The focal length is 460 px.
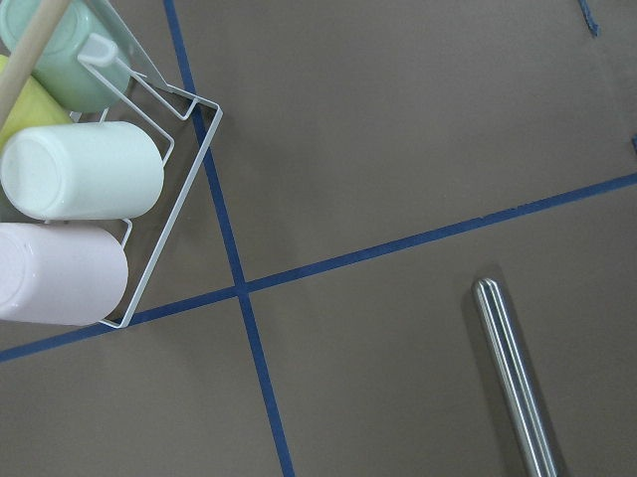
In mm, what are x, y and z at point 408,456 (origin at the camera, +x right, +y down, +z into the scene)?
(79, 190, 408)

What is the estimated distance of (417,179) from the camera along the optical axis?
1.446 feet

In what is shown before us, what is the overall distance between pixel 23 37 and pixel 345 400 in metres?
0.363

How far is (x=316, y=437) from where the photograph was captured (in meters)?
0.412

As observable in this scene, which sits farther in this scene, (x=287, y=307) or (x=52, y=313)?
(x=287, y=307)

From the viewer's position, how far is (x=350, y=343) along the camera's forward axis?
1.384ft

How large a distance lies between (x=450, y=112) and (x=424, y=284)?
16.9 centimetres

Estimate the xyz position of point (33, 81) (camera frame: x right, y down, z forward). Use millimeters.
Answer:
(-193, -108, 311)

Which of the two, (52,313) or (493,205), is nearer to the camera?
(52,313)

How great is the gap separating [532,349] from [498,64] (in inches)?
10.84

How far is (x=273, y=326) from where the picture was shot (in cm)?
42.5

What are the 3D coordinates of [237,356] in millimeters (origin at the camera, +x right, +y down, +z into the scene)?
(-74, 105, 422)

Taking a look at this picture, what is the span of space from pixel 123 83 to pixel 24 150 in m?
0.110

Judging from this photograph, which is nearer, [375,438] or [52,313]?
[52,313]

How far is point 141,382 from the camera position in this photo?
0.420 metres

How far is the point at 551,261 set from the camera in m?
0.428

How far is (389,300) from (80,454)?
0.311 metres

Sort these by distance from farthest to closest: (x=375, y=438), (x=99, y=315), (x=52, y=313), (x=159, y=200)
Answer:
1. (x=159, y=200)
2. (x=375, y=438)
3. (x=99, y=315)
4. (x=52, y=313)

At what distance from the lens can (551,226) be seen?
433 millimetres

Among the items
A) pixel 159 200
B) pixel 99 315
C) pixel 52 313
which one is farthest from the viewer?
pixel 159 200

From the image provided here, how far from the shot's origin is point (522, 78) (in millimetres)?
452

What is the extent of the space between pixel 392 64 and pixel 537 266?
239 millimetres

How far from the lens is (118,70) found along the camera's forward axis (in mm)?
350
